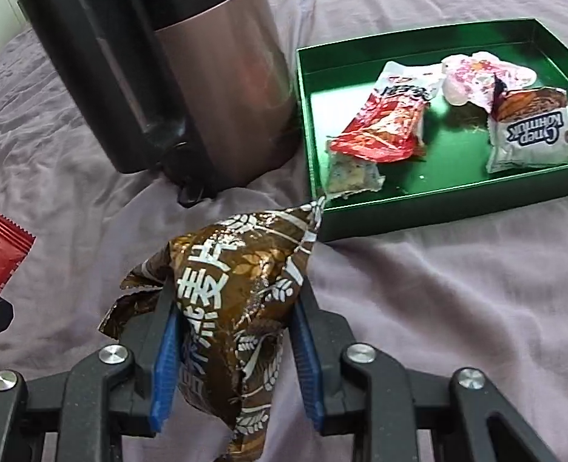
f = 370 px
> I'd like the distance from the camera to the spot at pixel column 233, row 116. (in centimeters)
25.9
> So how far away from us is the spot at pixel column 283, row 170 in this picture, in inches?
11.8
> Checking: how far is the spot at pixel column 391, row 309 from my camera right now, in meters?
0.207
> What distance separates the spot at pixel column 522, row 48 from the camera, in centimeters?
32.4
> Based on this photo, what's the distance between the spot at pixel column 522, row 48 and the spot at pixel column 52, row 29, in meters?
0.444
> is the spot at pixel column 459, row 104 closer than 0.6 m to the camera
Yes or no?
Yes.
